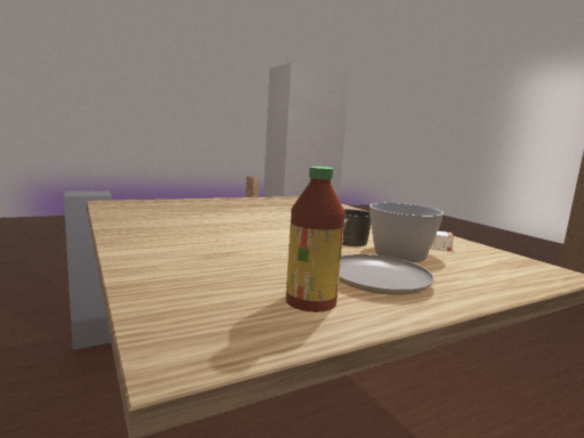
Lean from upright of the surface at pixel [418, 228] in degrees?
10
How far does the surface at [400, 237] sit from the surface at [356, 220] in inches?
4.5
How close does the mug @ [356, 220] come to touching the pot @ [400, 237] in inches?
0.4
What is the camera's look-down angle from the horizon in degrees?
12
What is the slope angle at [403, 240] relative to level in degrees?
77
